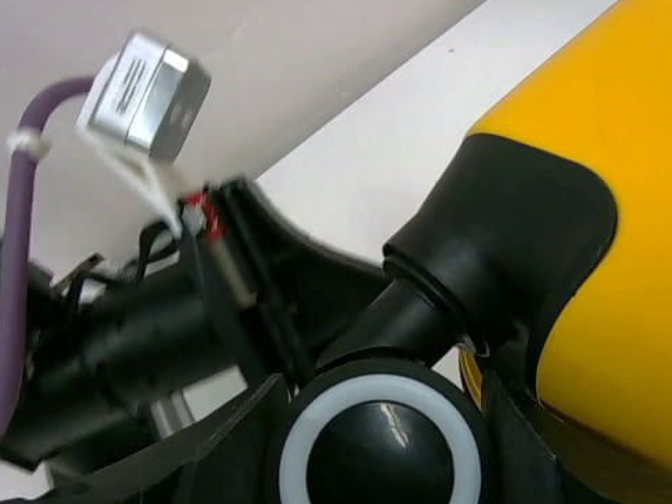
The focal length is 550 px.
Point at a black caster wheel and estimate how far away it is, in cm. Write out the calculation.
Position in the image: (378, 479)
Endpoints: (265, 479), (492, 479)
Span in the image = 492 - 265 = 227 px
Actual span: about 4.9 cm
Distance = focal length * actual span / span in the image = 550 * 4.9 / 227 = 11.9 cm
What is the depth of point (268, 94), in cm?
65.3
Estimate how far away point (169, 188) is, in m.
0.214
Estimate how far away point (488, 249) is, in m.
0.139
